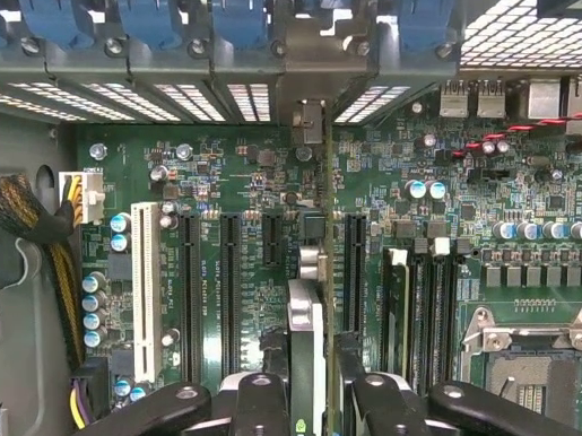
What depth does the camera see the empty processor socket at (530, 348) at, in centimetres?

22.9 cm.

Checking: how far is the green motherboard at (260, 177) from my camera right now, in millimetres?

219 mm.

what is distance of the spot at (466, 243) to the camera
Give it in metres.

0.209 m.

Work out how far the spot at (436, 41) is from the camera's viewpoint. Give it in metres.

0.101 m.

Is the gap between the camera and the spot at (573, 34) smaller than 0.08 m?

No.

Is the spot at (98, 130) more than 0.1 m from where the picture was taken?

Yes.

